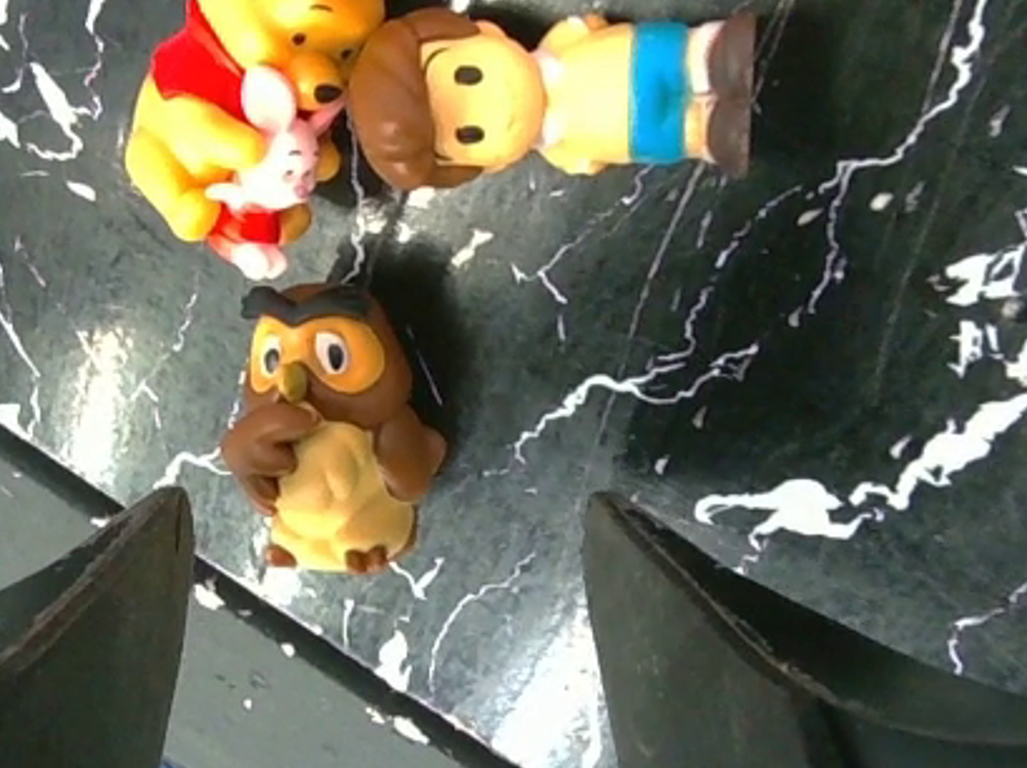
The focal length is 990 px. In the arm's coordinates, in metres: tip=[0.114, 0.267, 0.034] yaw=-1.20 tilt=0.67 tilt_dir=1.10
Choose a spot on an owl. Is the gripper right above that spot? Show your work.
Owl: at (330, 430)
Where the gripper would land: (394, 503)
Offset right in the image ≈ -0.008 m
Offset up in the image ≈ 0.012 m
Image right, in the arm's axes = (cos(yaw), sin(yaw)) = (cos(-1.20), sin(-1.20)) = (0.362, -0.932)
Image up, in the arm's axes = (-sin(yaw), cos(yaw)) = (0.932, 0.362)
Move = offset right · image right + offset up · image up = -0.008 · (0.362, -0.932) + 0.012 · (0.932, 0.362) = (0.008, 0.012) m
New position = tip + move = (0.114, 0.267) + (0.008, 0.012) = (0.122, 0.279) m
Length of the move = √(0.008² + 0.012²) = 0.014 m
Lined up (within 0.02 m)? 0.014 < 0.02, so yes
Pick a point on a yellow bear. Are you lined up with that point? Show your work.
Yellow bear: at (229, 86)
Where the gripper would land: (394, 503)
Offset right in the image ≈ -0.021 m
Offset up in the image ≈ 0.062 m
Image right, in the arm's axes = (cos(yaw), sin(yaw)) = (cos(-1.20), sin(-1.20)) = (0.362, -0.932)
Image up, in the arm's axes = (-sin(yaw), cos(yaw)) = (0.932, 0.362)
Move = offset right · image right + offset up · image up = -0.021 · (0.362, -0.932) + 0.062 · (0.932, 0.362) = (0.050, 0.042) m
New position = tip + move = (0.114, 0.267) + (0.050, 0.042) = (0.164, 0.309) m
Length of the move = √(0.050² + 0.042²) = 0.065 m
Lined up (within 0.02 m)? 0.065 ≥ 0.02, so no
